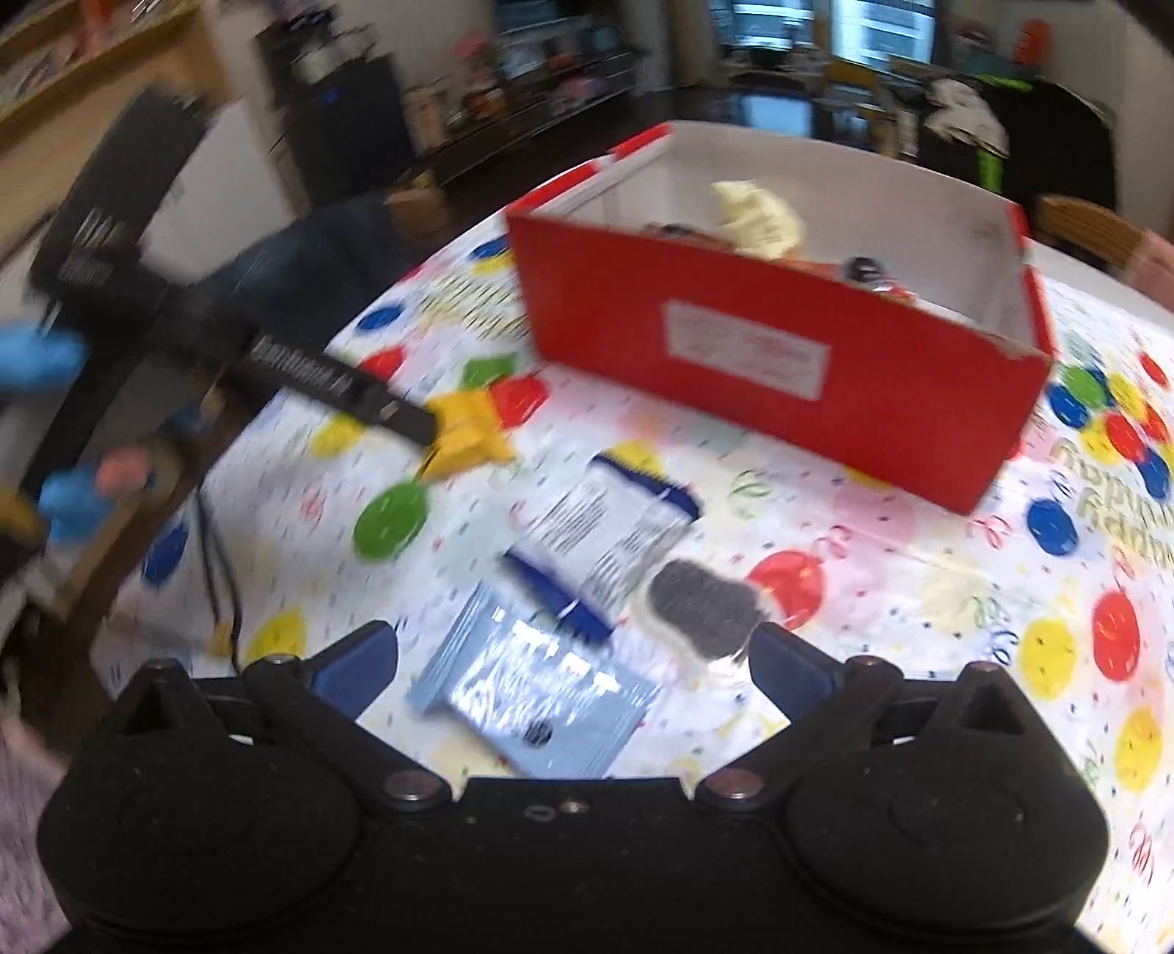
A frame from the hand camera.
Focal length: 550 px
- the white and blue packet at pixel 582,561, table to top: 0.7 inches
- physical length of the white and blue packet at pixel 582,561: 3.1 inches
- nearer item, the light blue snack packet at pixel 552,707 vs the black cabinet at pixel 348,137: The light blue snack packet
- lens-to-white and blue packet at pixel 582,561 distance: 9.2 inches
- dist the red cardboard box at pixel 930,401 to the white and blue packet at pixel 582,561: 6.7 inches
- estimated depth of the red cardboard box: 7.9 inches
